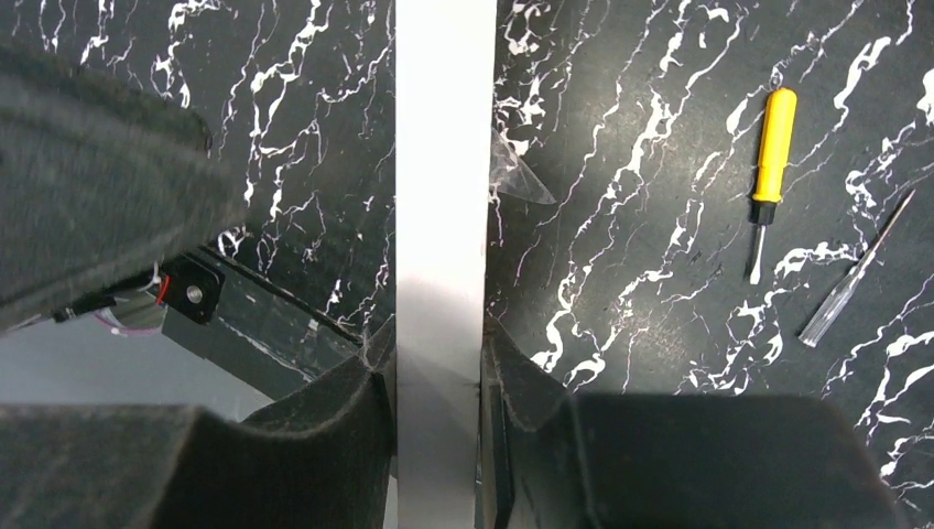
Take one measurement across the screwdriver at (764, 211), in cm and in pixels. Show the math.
Actual span ~ 14.9 cm
Edge pixels: (753, 283), (784, 88)
Span in pixels = sqrt((784 - 753)**2 + (283 - 88)**2) = 197 px
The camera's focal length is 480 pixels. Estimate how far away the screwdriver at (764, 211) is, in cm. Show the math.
Distance from the camera = focal length * actual span / span in pixels = 480 * 14.9 / 197 = 36.3 cm
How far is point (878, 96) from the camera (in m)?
0.345
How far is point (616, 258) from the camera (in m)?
0.417
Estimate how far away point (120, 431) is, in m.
0.032
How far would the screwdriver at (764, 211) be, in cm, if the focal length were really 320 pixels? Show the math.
Distance from the camera = focal length * actual span / span in pixels = 320 * 14.9 / 197 = 24.2 cm
